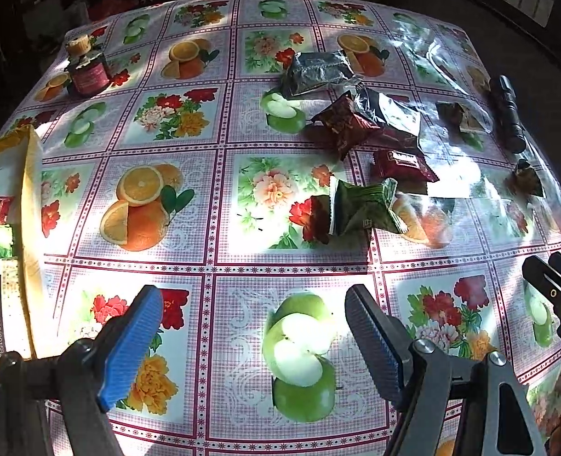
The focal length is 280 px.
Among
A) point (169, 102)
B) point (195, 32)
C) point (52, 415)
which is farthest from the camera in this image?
point (195, 32)

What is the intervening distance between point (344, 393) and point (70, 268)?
0.225 meters

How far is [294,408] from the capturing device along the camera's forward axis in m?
0.150

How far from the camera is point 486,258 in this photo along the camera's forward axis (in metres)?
0.212

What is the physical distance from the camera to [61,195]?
21.8 cm

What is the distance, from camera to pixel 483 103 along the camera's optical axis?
33.0 cm

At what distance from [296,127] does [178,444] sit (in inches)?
11.25

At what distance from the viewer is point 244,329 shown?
0.572ft

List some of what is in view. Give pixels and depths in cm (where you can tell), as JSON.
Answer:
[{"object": "yellow-rimmed box", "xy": [28, 188], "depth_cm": 18.0}, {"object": "black flashlight", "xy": [509, 114]}, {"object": "cork lid", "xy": [78, 47], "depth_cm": 23.4}]

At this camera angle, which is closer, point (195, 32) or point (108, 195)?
point (108, 195)

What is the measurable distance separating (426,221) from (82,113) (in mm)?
416

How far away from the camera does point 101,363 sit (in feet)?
0.200

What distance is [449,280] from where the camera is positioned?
20.1 cm

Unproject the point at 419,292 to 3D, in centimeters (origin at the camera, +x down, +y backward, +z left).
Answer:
(5.0, -19.5, -10.7)

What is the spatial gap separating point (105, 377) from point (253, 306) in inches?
5.06

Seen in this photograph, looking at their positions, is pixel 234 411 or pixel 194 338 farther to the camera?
pixel 194 338

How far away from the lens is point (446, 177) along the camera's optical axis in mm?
256

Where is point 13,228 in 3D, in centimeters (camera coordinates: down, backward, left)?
(0.4, -17.1, 24.1)
